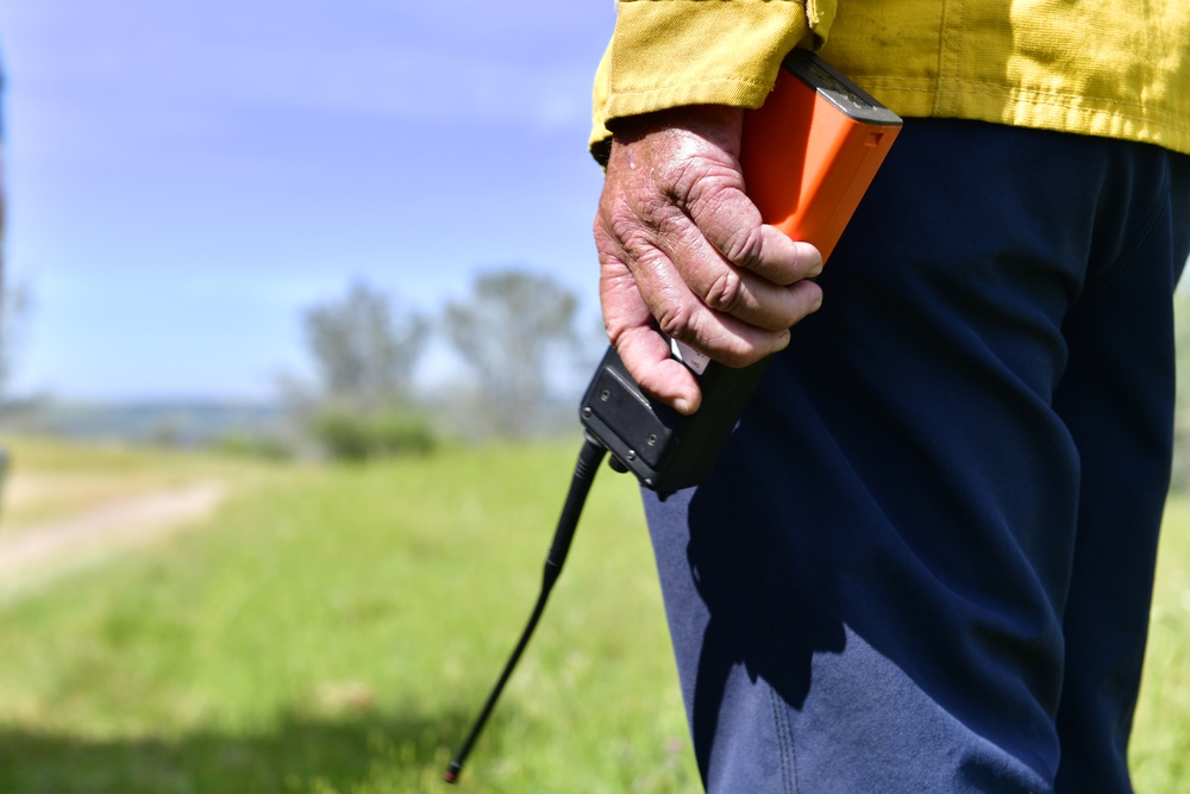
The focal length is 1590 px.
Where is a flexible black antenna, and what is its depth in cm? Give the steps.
Pixel: (547, 581)
Edge pixels: (457, 781), (600, 445)
Size in the image = sqrt((600 - 457)**2 + (781 - 445)**2) = 365 px
Real size ~ 17.4 cm
Depth = focal length * real size / size in the image = 1590 * 17.4 / 365 = 75.8 cm
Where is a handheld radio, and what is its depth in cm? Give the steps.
Pixel: (794, 199)
Edge pixels: (443, 776), (853, 86)
Size in the image = sqrt((853 - 443)**2 + (776 - 86)**2) = 803 px
Real size ~ 32.2 cm
Depth = focal length * real size / size in the image = 1590 * 32.2 / 803 = 63.8 cm
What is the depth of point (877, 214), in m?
0.646
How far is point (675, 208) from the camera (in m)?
0.622
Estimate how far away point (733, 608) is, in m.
0.674
